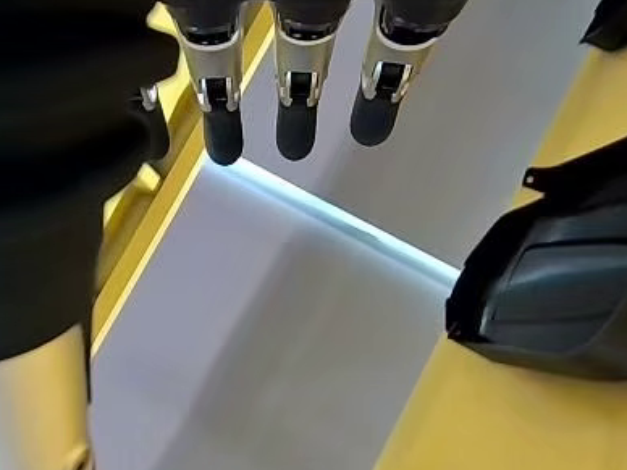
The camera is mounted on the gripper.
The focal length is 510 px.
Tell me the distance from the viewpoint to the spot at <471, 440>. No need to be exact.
about 15 inches
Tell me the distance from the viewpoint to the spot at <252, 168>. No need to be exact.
about 40 inches
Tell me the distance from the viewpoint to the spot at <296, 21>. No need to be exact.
about 6 inches
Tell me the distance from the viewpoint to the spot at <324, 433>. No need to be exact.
about 37 inches
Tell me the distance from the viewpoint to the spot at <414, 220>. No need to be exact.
about 40 inches
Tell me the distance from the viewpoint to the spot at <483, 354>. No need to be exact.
about 13 inches
